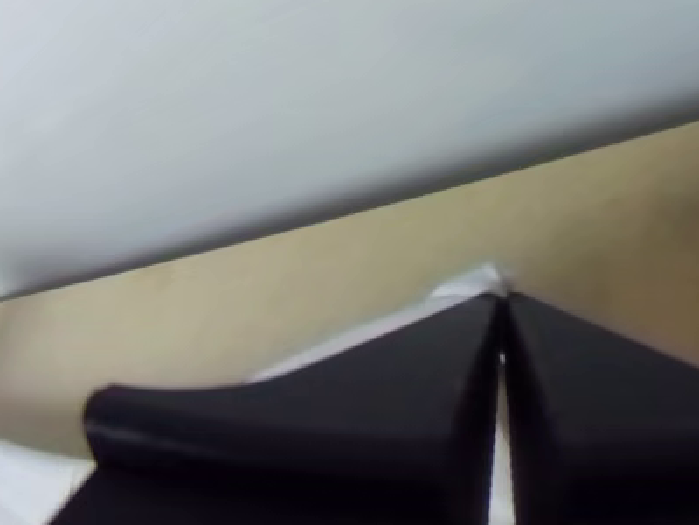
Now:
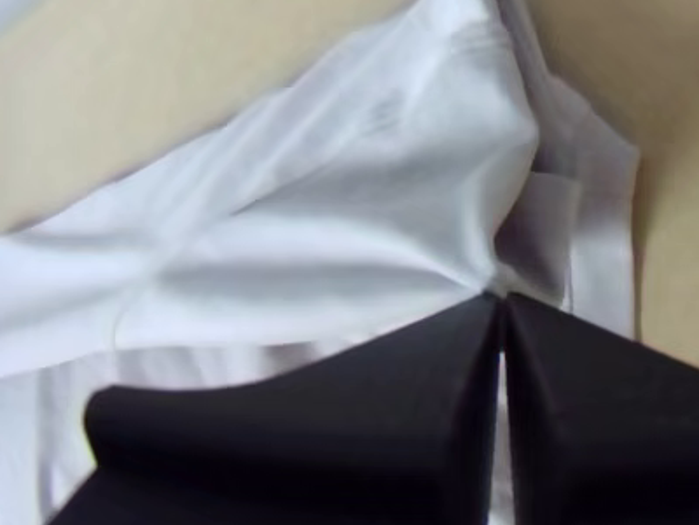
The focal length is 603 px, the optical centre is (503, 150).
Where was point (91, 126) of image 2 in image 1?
hidden
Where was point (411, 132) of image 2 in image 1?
out of view
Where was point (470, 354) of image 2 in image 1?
on the gripper
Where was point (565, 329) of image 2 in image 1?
on the gripper
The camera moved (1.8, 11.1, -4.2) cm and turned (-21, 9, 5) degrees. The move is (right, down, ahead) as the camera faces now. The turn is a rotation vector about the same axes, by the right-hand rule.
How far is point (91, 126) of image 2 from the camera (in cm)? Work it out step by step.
Same point in image 1: hidden, so can't triangulate
Depth ≈ 28.9 cm
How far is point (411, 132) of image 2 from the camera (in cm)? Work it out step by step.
Same point in image 1: out of view, so can't triangulate
Depth ≈ 20.0 cm
